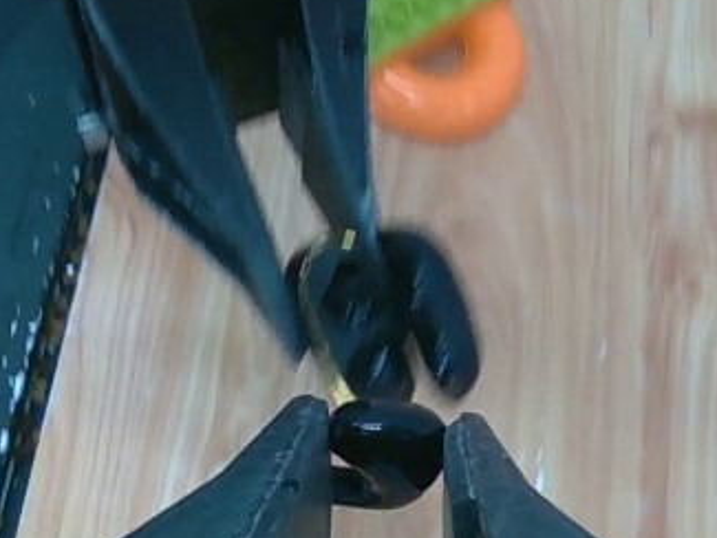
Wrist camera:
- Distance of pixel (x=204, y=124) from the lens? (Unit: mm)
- around 238 mm
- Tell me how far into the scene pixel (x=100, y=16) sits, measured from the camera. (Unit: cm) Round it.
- around 21 cm
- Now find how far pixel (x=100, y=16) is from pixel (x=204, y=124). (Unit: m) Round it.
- around 0.04 m
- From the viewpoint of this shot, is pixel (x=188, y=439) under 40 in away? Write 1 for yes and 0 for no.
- 1
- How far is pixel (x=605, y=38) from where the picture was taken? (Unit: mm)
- around 489 mm
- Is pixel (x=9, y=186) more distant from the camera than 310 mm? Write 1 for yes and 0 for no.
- 1
